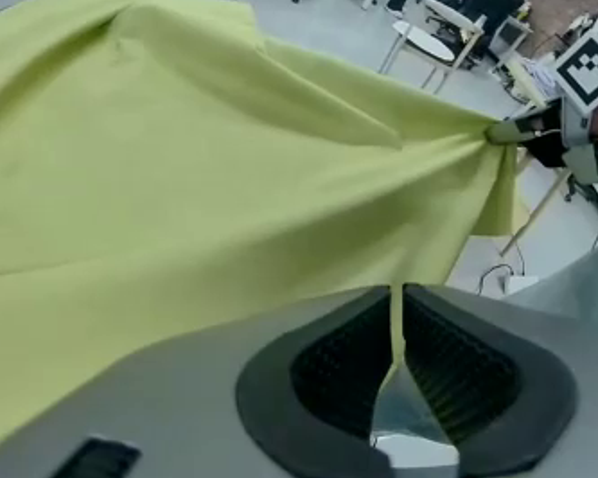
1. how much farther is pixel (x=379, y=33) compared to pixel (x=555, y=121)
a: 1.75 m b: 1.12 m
a
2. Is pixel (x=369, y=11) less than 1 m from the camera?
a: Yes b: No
b
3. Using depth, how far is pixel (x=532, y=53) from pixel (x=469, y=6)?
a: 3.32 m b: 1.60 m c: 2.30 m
b
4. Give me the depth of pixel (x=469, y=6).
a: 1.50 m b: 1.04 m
a
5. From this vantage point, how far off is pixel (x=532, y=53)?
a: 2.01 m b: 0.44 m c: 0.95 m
a
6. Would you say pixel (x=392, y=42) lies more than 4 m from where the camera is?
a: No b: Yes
a
